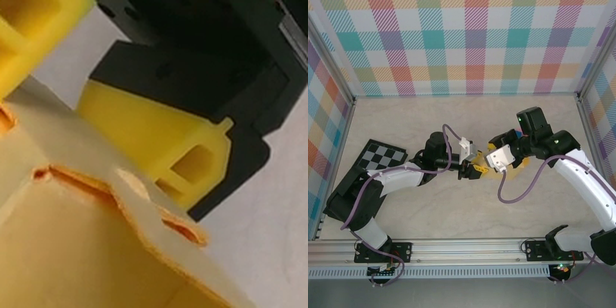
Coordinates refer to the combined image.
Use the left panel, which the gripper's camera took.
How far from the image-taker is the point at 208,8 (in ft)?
0.453

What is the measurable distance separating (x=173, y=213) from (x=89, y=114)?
6.9cm

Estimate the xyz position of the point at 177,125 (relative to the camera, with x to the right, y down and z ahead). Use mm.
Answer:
(6, -7, 145)

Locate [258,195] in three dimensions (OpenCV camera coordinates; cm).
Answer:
(8.9, 3.6, 49.5)

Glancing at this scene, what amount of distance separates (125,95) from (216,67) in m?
0.029

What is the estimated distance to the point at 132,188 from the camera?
0.102m

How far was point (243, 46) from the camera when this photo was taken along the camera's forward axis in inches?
5.67

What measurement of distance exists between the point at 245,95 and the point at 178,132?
0.061ft

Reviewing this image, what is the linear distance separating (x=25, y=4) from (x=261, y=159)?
0.074 m

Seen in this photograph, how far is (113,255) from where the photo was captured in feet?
0.326

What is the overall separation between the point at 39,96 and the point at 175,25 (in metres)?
0.043

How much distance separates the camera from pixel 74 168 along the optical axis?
96 mm

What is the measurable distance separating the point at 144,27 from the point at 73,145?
2.74 inches

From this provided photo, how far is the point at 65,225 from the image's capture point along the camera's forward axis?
0.312ft

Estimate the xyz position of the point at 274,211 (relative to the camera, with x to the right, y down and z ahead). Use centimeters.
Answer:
(10.6, 5.0, 51.0)

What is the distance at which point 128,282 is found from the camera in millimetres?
101

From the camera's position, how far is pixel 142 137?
0.490 feet

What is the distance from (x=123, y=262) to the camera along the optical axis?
0.100 m
